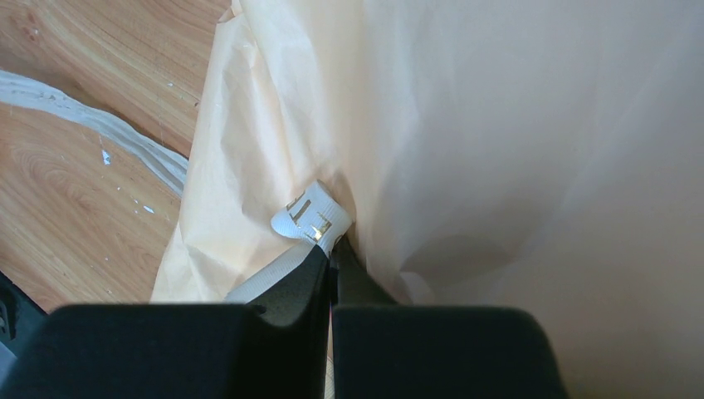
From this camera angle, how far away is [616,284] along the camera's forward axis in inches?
4.88

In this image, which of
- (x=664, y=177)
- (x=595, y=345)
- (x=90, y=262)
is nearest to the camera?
(x=664, y=177)

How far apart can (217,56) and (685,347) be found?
0.206 metres

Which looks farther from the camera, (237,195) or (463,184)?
(237,195)

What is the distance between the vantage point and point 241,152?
0.154 m

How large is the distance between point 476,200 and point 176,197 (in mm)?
163

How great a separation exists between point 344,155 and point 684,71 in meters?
0.106

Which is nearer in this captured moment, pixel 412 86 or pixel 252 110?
pixel 412 86

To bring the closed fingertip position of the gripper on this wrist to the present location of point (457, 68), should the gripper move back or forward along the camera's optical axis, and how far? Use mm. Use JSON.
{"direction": "back", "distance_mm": 30}

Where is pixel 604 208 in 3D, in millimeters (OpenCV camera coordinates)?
(85, 4, 117)

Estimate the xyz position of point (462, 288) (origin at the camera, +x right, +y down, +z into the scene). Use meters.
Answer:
(0.047, 0.038, 0.148)

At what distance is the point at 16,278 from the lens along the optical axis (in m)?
0.347

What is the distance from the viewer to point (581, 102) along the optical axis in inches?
4.35

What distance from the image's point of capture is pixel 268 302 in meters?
0.079

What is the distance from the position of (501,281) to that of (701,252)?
6.0cm

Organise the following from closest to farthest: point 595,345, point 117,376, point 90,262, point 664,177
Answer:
point 117,376 → point 664,177 → point 595,345 → point 90,262

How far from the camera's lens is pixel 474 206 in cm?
13.4

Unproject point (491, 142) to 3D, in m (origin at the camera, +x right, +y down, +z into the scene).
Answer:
(0.050, -0.019, 0.124)

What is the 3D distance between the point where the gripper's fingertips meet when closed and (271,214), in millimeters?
31

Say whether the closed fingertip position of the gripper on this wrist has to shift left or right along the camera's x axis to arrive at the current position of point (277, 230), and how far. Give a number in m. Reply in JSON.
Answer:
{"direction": "left", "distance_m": 0.024}

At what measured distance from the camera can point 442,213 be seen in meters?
0.138

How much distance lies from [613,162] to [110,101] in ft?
0.785

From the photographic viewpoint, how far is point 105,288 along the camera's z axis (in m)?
0.278

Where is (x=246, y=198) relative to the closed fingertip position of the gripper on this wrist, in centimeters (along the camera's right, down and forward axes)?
(-3.9, -1.9, 0.8)

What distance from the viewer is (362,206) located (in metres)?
0.144

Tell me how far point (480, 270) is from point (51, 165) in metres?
0.288
